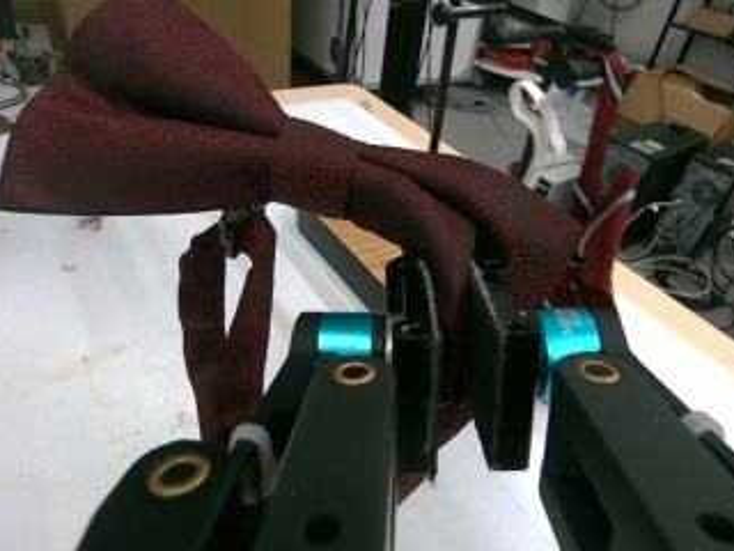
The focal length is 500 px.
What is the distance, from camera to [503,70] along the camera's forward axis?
8.735 ft

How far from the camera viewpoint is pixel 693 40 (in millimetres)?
2682

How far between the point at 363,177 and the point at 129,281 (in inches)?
12.18

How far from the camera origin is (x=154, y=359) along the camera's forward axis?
0.993 ft

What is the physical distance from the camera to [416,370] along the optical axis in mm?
78

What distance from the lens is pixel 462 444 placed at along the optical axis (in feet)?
0.91

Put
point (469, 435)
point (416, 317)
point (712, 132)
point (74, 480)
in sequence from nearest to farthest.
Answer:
point (416, 317)
point (74, 480)
point (469, 435)
point (712, 132)

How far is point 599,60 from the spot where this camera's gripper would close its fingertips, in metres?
0.17

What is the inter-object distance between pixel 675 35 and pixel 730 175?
1820 millimetres

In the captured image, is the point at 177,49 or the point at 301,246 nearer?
the point at 177,49

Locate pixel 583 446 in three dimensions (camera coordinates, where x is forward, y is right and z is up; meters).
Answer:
(0.059, 0.026, -0.021)

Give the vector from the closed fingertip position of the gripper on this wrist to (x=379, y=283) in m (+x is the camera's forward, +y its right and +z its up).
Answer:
(0.218, -0.006, 0.001)

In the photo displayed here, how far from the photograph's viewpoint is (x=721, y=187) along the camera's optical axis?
1.40m

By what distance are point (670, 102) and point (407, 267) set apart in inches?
101.86

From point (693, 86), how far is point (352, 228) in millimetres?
2560

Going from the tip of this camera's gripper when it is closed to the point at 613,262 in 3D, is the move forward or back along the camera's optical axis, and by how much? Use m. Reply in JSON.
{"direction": "forward", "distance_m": 0.104}

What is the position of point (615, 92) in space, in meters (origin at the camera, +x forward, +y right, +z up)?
(0.225, 0.116, 0.085)

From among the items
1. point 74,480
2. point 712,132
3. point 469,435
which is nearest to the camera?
point 74,480

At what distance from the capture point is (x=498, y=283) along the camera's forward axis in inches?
3.41

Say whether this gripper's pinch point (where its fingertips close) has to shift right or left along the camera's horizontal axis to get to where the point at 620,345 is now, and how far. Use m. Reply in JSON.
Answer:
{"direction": "right", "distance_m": 0.027}

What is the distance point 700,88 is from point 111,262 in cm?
272.8

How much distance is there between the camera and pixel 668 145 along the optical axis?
1.44 m

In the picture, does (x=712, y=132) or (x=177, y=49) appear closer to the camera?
(x=177, y=49)

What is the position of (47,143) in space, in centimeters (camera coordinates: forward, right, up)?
(8.8, -5.5, 2.3)

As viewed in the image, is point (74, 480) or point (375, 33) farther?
point (375, 33)

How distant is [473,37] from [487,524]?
2609 mm

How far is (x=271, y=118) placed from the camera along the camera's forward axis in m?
0.10
